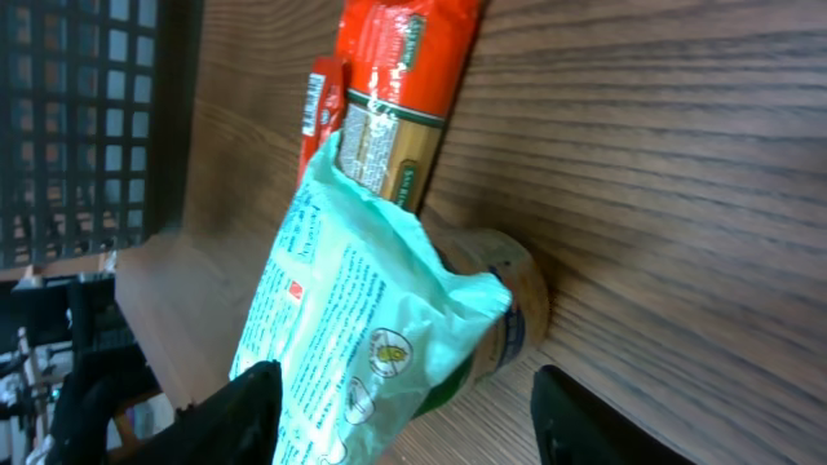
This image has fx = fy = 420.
Hey, is the red packet within 80 mm of your fingertips right now? no
